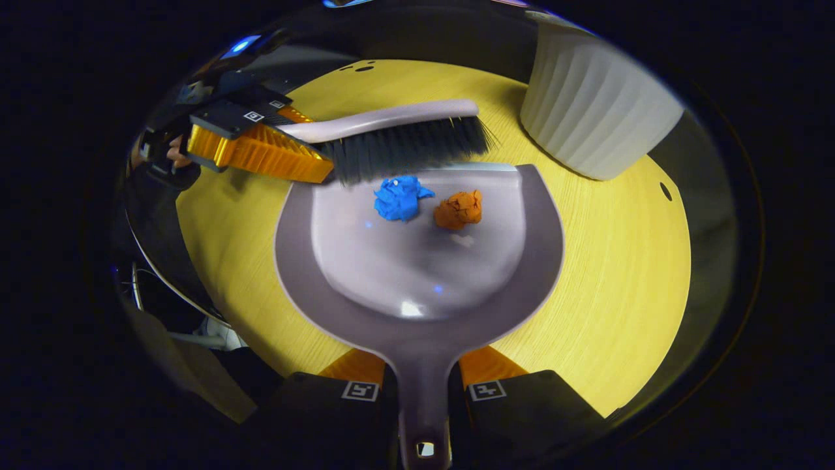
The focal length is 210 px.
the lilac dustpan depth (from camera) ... 6.0 in.
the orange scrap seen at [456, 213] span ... 1.6 in.
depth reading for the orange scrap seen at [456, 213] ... 6.2 in.
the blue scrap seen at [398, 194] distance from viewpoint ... 6.5 in.
